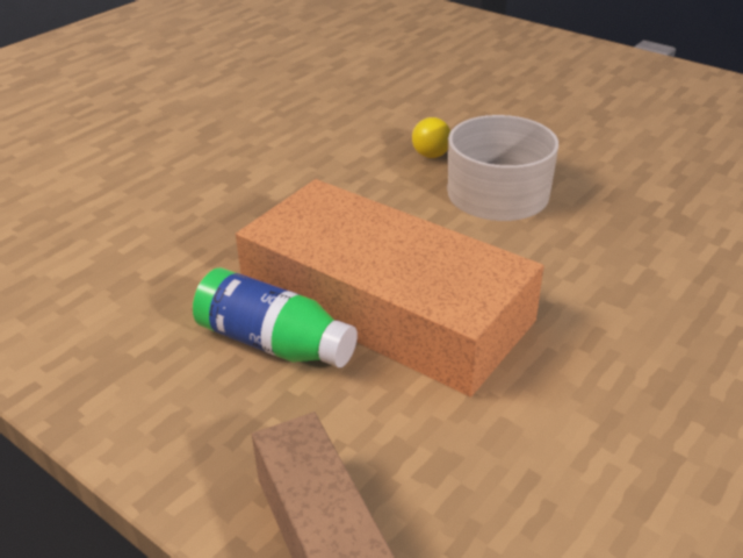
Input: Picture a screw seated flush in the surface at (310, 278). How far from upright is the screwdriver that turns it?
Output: 90 deg
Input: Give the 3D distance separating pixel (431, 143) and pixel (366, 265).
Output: 24.5cm
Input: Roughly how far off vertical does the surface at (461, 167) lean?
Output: 1 deg
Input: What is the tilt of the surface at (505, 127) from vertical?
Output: 1 deg
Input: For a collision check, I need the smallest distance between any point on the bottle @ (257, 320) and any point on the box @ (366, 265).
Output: 0.9cm
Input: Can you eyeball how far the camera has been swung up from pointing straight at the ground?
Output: 52 deg
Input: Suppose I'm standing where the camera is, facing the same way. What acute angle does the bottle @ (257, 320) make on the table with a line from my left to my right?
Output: 29 deg
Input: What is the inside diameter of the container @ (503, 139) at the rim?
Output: 9.2cm
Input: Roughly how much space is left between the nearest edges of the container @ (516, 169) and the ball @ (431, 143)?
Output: 2.5cm
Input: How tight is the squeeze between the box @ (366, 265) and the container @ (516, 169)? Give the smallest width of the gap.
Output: 9.7cm
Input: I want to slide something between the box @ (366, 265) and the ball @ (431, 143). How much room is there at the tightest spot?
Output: 15.0cm
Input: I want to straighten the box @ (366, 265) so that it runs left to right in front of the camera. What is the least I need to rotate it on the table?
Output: 36 deg
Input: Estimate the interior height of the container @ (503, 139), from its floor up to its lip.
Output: 4.9cm
